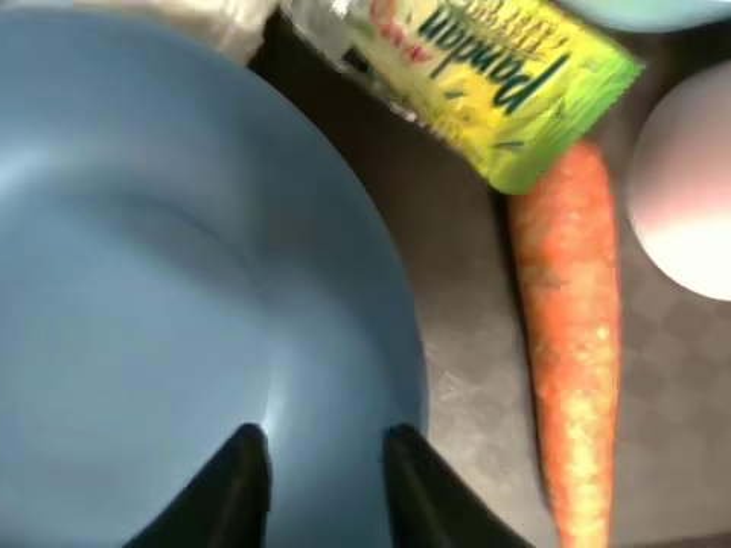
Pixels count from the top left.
[request] Is the yellow-green wrapper at (485, 69) less than 11 inches from the camera?
[reply] Yep
[request] Ranking the spot at pixel (55, 102) and the spot at pixel (92, 515) by distance from the camera, which comes out farther?
[reply] The spot at pixel (92, 515) is deeper.
[request] What's nearer the camera in this picture, the spot at pixel (503, 331) or the orange carrot at (568, 335)?
[reply] I'd say the orange carrot at (568, 335).
[request] The spot at pixel (329, 431) — depth?
[reply] Roughly 6.3 inches from the viewpoint.
[request] Which is at less depth: the spot at pixel (588, 186) or the spot at pixel (638, 423)?
[reply] The spot at pixel (588, 186), I think.
